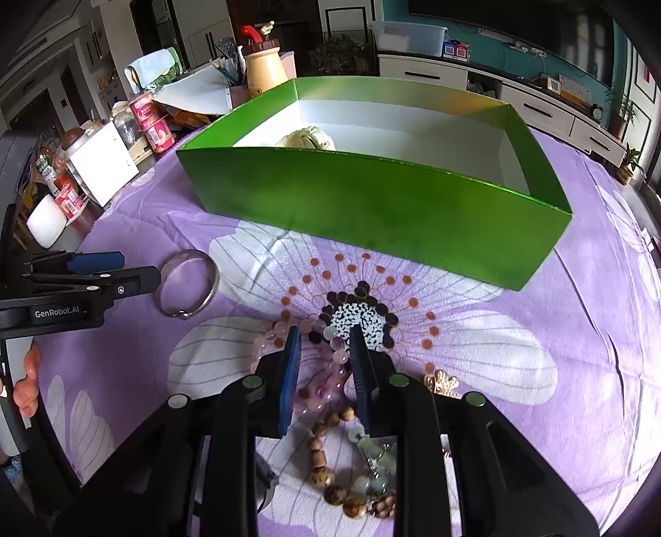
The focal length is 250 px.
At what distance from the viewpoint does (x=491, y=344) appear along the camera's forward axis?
0.406ft

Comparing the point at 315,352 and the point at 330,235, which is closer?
the point at 315,352

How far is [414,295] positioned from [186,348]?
0.15 m

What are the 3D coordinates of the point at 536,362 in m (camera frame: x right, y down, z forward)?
(0.130, 0.058, 0.110)

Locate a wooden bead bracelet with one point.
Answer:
[324, 481]

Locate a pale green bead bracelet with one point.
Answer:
(372, 450)

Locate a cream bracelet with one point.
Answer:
(310, 138)

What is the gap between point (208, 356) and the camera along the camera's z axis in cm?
14.1

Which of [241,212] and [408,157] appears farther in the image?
[408,157]

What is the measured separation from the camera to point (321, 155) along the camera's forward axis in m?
0.12

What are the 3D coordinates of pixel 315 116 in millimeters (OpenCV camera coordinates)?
(-16, -210, 306)

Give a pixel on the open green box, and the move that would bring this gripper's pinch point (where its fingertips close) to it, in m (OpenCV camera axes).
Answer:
(372, 203), offset (0.024, -0.073, 0.010)

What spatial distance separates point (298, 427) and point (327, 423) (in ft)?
0.05

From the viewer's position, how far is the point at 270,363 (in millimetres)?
91

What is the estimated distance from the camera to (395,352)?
0.432ft

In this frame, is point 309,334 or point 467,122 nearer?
point 309,334

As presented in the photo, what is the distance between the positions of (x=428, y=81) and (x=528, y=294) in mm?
1760

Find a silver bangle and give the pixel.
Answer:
(212, 278)

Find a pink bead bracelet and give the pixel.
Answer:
(307, 326)

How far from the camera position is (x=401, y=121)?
26.6 cm

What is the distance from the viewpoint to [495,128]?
21.3 centimetres

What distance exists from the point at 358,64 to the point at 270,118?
1.76 metres

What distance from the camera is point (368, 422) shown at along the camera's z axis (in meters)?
0.07
